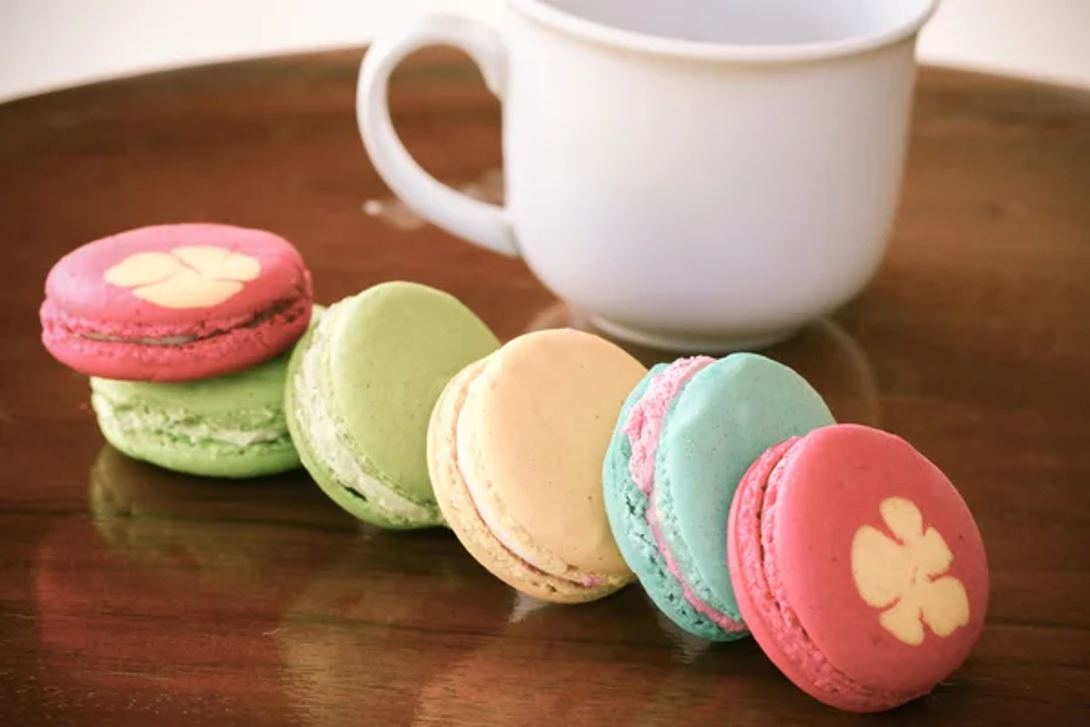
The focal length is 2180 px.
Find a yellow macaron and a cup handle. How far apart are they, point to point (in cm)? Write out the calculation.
Yellow macaron: at (536, 460), depth: about 35.6 cm
Cup handle: at (396, 153), depth: about 43.7 cm
Difference across the image: about 6.4 cm
Depth difference = 43.7 - 35.6 = 8.1 cm
Total distance = sqrt(difference across the image^2 + depth difference^2) = sqrt(6.4^2 + 8.1^2) = 10.3 cm
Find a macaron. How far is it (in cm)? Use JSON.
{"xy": [856, 566], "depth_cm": 33.2}
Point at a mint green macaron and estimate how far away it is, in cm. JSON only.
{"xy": [380, 397], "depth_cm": 37.5}
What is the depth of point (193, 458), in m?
0.39
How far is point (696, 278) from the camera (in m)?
0.41
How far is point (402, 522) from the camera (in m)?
0.37
